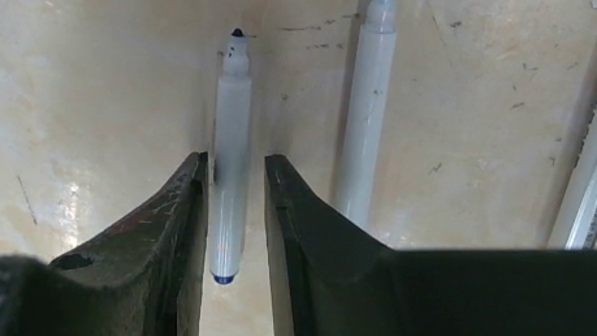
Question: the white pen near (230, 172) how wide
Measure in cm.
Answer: 1 centimetre.

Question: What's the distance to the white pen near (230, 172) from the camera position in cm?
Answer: 15 centimetres.

